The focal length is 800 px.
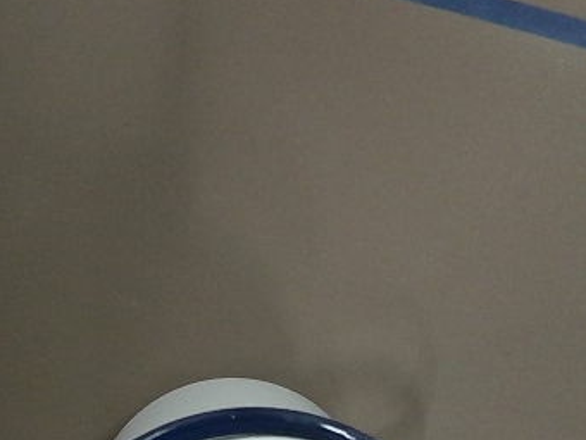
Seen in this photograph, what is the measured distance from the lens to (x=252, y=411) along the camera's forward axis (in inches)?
7.04

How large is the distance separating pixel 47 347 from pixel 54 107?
0.281 feet

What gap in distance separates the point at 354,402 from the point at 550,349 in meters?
0.072

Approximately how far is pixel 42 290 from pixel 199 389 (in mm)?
66

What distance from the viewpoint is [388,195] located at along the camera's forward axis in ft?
0.955

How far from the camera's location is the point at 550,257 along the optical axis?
0.964 ft

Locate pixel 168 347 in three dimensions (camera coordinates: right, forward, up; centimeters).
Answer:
(-4.4, 28.0, -4.5)

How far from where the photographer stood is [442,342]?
288 mm

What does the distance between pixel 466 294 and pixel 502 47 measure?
0.290 feet

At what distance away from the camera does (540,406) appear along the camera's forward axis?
289mm

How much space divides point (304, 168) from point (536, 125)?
0.084 m

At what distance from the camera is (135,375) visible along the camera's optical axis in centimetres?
27.8

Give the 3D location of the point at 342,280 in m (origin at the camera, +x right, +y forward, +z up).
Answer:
(0.017, 0.287, -0.022)

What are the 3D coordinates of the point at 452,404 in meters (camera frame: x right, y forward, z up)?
(0.056, 0.286, -0.066)

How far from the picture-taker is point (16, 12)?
287 mm

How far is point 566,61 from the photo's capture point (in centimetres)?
30.1

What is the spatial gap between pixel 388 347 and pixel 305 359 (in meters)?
0.030

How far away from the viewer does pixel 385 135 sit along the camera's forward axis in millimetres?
293
